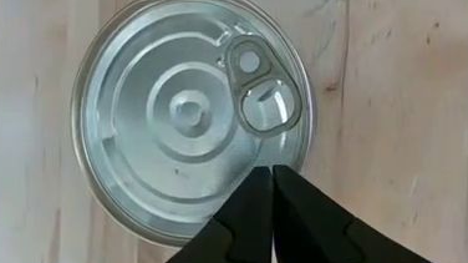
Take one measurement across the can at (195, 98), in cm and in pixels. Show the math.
Physical span ≈ 8.3 cm
Edge pixels: (83, 171), (288, 39)
Span in the image = √((288 - 83)² + (171 - 39)²) = 244 px
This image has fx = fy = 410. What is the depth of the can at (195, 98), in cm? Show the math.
Depth = focal length · physical span / span in the image = 410 · 8.3 / 244 = 13.9 cm
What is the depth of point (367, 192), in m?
0.155
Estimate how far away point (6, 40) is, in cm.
21.1
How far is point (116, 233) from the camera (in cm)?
18.9
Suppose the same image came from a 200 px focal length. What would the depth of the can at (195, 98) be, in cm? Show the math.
Depth = focal length · physical span / span in the image = 200 · 8.3 / 244 = 6.8 cm
